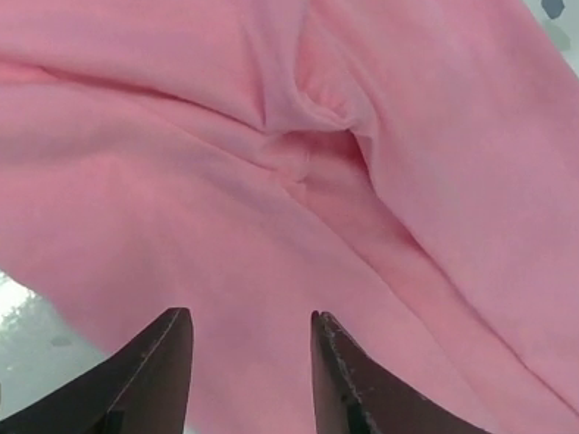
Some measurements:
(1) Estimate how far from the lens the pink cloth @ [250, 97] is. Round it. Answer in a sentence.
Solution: I'd say 22 centimeters.
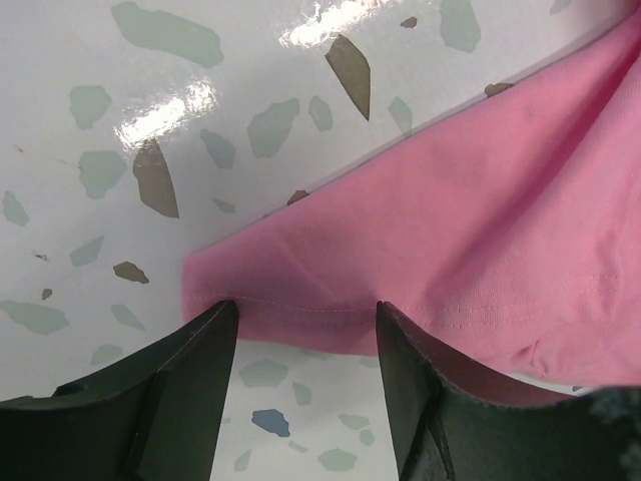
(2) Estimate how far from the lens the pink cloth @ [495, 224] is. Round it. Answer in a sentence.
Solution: I'd say 15 centimeters.
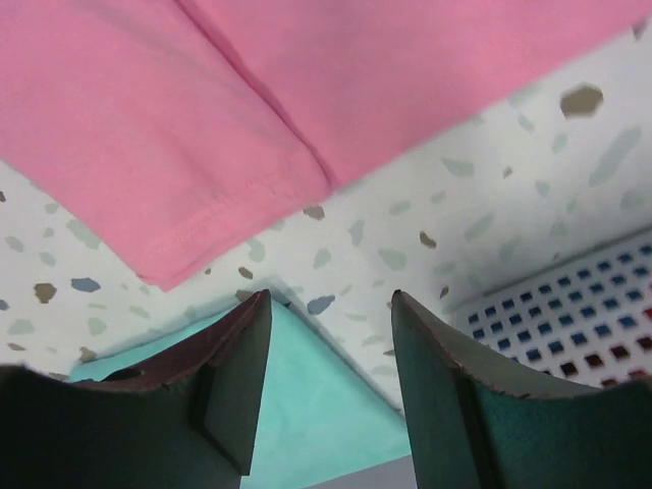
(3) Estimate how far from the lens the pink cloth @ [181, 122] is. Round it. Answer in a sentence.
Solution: I'd say 17 centimeters.
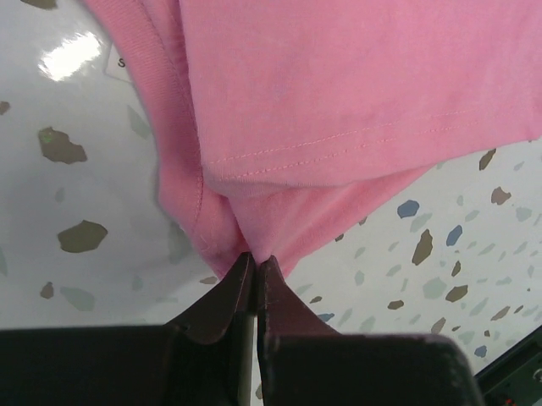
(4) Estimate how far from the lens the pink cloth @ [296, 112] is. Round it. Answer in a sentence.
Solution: I'd say 13 centimeters.
